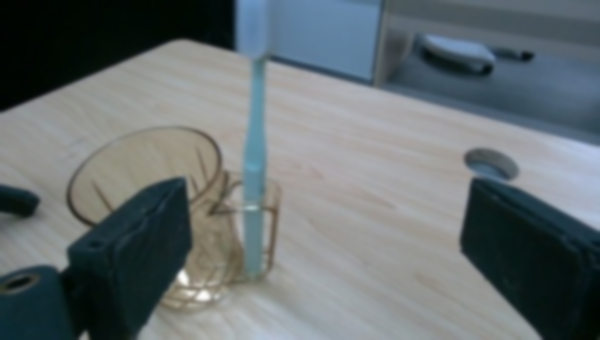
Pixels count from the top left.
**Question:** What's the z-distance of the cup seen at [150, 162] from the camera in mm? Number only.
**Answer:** 195

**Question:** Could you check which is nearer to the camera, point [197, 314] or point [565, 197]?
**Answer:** point [197, 314]

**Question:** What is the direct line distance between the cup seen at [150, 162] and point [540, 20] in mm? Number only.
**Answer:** 1458

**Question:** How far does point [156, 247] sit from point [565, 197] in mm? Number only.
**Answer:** 335

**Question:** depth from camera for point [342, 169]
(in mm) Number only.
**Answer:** 305

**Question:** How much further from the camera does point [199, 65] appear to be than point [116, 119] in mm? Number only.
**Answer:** 110

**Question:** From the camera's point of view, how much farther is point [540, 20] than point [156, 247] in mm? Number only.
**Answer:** 1053

